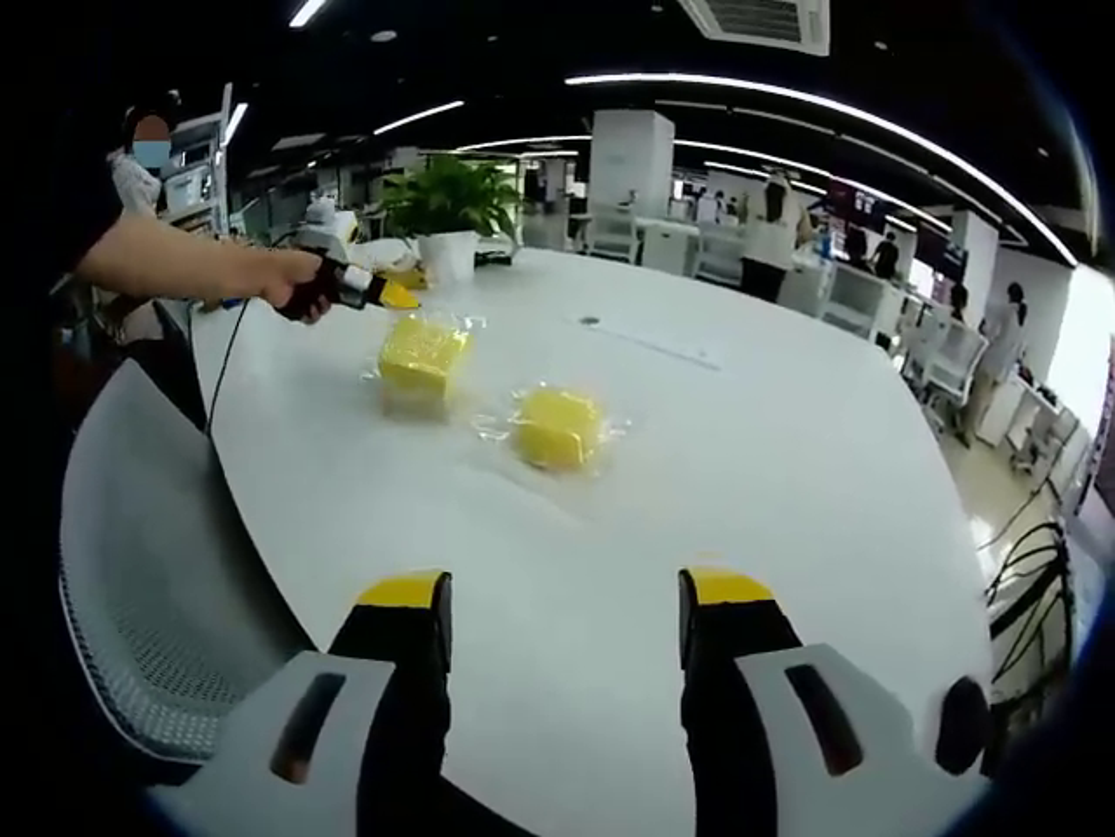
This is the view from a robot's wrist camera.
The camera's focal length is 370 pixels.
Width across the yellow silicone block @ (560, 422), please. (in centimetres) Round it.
8

